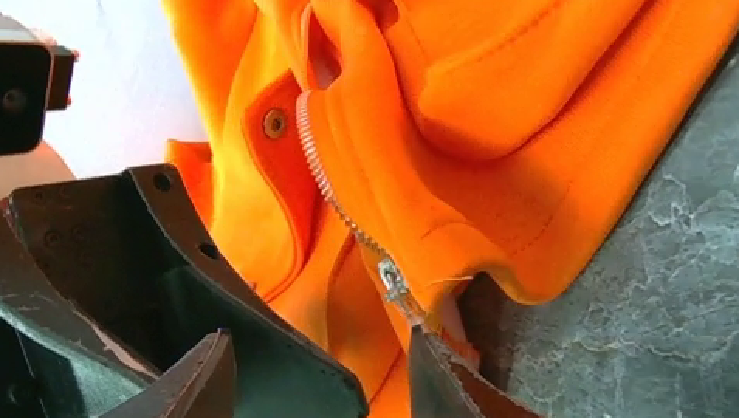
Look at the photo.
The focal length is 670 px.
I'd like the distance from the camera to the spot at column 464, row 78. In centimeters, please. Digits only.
17
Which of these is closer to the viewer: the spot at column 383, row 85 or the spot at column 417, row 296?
spot at column 417, row 296
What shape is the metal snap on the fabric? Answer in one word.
Round
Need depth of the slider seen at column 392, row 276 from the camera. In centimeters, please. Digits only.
18
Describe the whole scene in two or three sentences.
A bright orange garment with a metal zipper and a snap lies crumpled on a grey, stone-like surface. Dark gripper parts reach in from the left and the bottom of the view, close to the zipper. The area at the upper left is pale and bright.
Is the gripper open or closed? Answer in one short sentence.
The gripper looks open, with a gap between its two fingertips.
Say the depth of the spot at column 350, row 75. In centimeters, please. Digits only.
22
